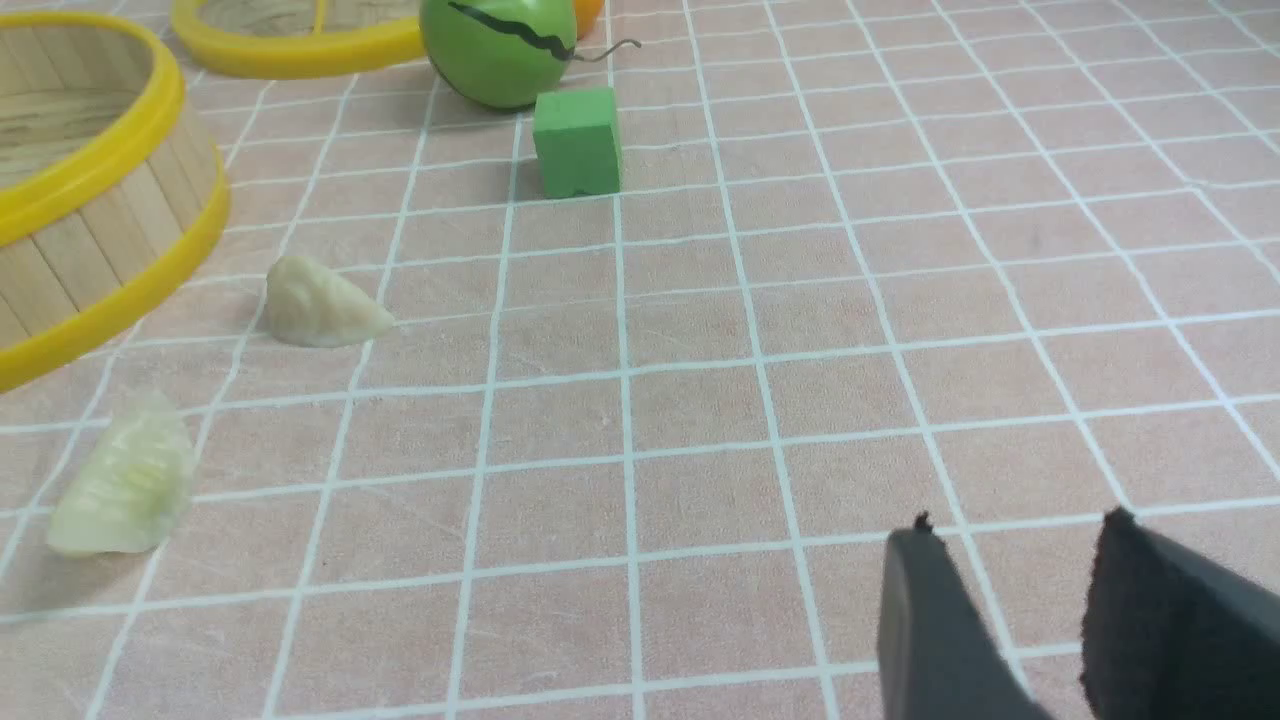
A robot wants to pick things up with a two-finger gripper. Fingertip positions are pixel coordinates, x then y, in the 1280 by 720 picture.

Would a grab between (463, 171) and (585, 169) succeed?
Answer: No

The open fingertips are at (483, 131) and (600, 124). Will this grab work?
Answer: No

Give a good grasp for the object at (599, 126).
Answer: [[519, 164], [643, 155]]

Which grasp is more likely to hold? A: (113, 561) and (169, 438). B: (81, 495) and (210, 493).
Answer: B

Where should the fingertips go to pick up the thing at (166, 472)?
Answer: [[44, 501], [248, 489]]

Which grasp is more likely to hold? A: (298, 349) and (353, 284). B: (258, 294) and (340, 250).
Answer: A

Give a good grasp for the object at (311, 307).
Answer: [[289, 371], [347, 261]]

